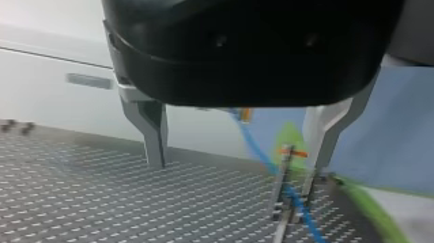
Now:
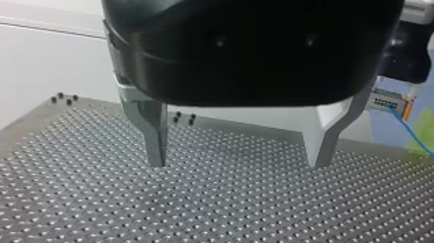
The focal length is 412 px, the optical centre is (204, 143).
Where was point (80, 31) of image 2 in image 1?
out of view
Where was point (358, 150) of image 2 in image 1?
[219, 163]
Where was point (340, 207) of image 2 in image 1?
[184, 226]
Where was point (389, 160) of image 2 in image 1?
[250, 175]
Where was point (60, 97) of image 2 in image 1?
out of view
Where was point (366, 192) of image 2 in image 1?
[218, 209]
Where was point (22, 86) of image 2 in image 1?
out of view
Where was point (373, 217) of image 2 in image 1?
[219, 238]
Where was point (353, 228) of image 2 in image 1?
out of view
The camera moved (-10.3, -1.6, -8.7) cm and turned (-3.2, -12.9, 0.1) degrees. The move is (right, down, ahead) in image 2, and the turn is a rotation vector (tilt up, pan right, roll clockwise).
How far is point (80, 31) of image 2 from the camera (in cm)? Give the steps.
Same point in image 1: out of view, so can't triangulate
Depth: about 125.9 cm
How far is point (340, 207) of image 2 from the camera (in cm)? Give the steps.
Same point in image 1: (184, 226)
Lens distortion: small
Without the rotation = (184, 226) rotated by (3.2, 12.9, -0.1) degrees = (277, 203)
Shift in x = 277 - 340 = -63 px
Pixels from centre = 277 - 204 = 73 px
Depth = (focal length * move right - pixels from centre * move ahead) / shift = (412 * (-10.3) - 73 * (-8.7)) / (-63) = (-4243.6 - (-635.1)) / (-63) = -3608.5 / (-63) = 57.3 cm
